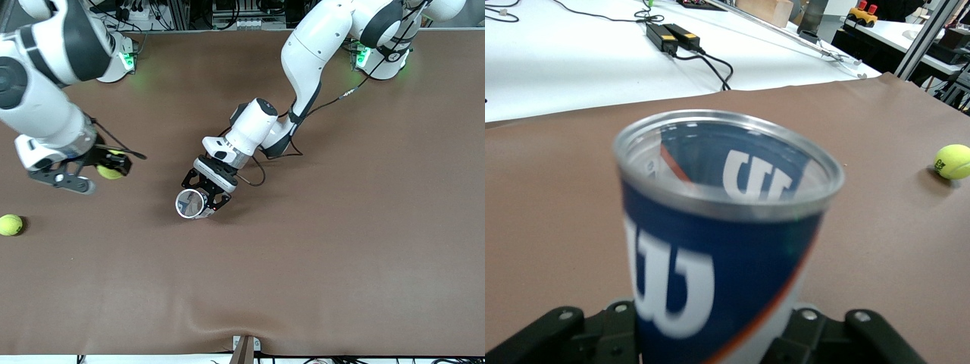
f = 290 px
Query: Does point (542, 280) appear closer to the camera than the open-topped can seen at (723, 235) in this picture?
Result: no
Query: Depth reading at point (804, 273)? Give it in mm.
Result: about 334 millimeters
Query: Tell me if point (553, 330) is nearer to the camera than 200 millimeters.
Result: yes
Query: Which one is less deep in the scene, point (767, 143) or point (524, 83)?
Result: point (767, 143)
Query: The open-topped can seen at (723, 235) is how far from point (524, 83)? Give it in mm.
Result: about 546 millimeters
